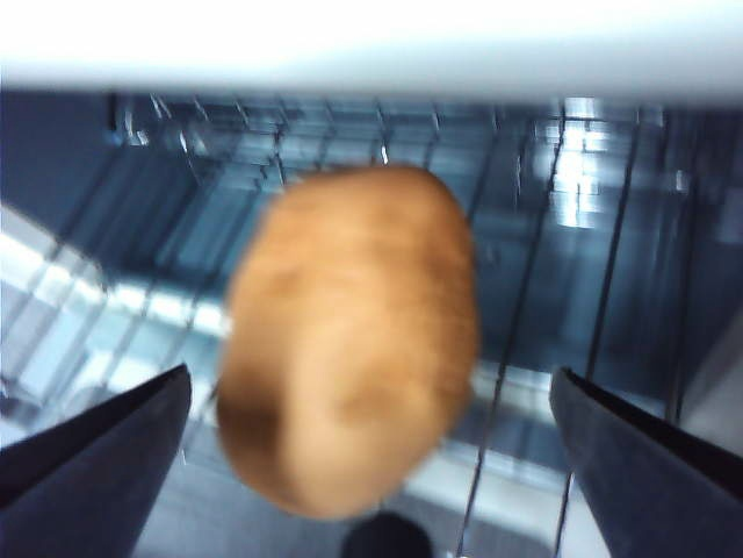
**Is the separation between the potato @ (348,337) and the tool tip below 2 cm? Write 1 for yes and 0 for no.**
0

